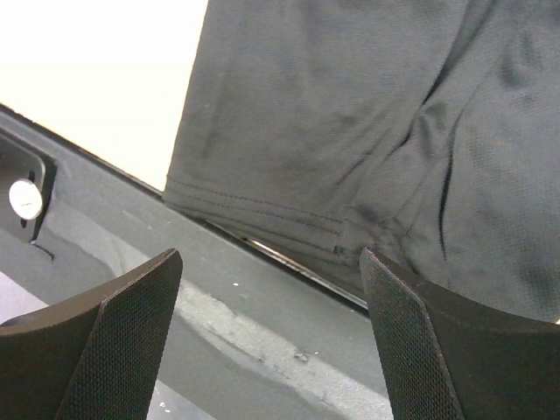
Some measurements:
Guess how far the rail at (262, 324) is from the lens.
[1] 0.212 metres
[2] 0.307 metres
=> 1
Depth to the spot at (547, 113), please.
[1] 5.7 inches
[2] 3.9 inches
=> 1
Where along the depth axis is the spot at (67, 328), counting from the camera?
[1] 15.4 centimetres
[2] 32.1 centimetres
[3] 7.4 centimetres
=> 3
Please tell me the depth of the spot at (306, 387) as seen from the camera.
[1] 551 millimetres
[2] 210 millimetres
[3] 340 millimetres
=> 2
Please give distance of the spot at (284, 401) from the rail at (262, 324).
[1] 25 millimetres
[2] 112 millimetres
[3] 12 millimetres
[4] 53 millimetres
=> 4
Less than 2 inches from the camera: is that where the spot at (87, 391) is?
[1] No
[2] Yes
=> 1
